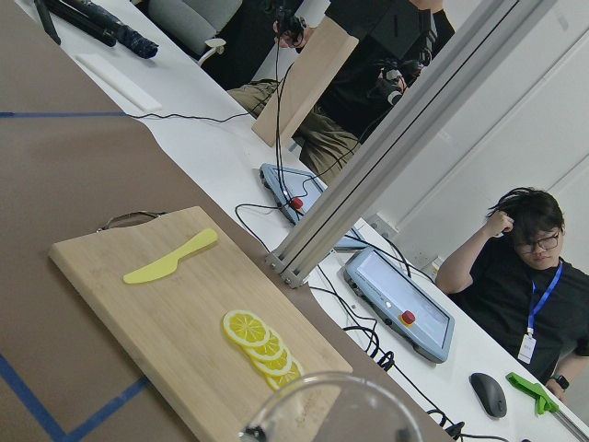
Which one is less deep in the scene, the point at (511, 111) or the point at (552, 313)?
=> The point at (552, 313)
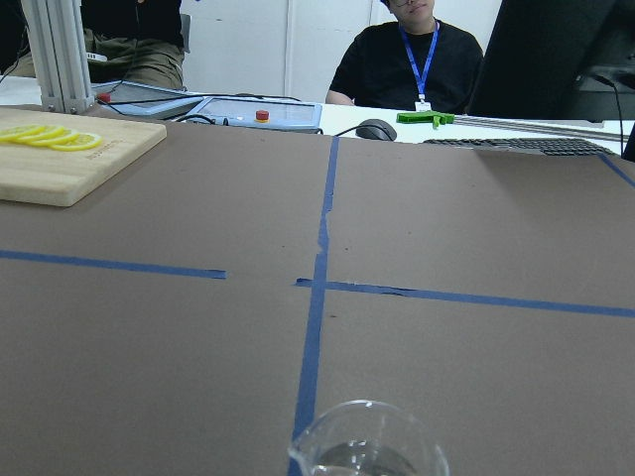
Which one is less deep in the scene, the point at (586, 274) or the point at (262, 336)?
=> The point at (262, 336)
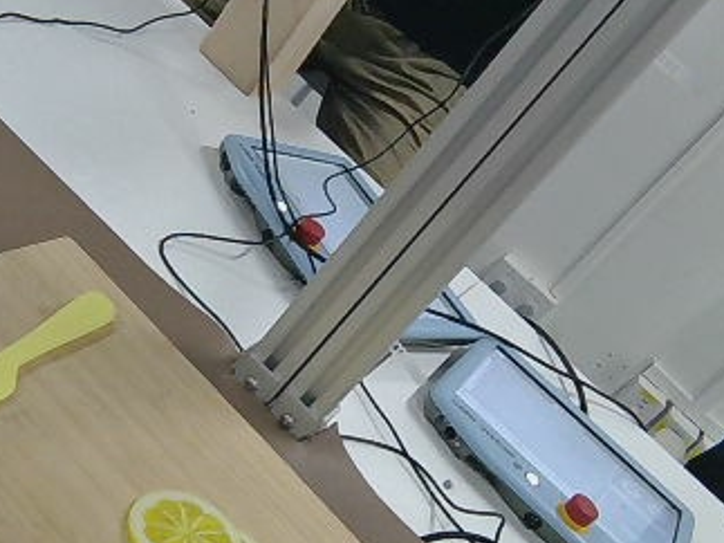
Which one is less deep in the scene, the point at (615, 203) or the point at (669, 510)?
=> The point at (669, 510)
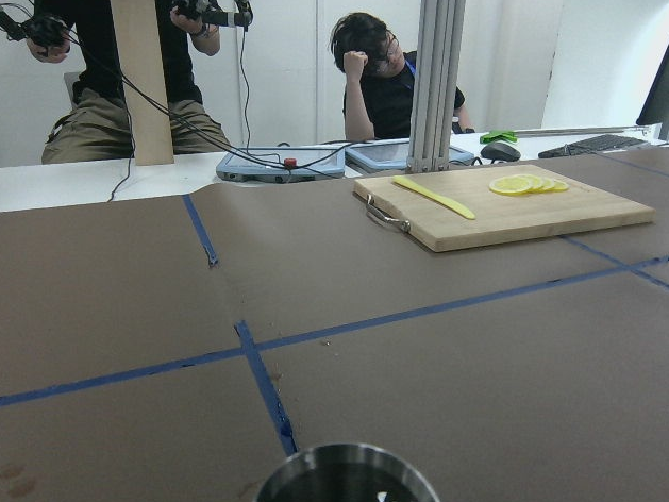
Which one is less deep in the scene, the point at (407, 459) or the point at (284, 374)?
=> The point at (407, 459)
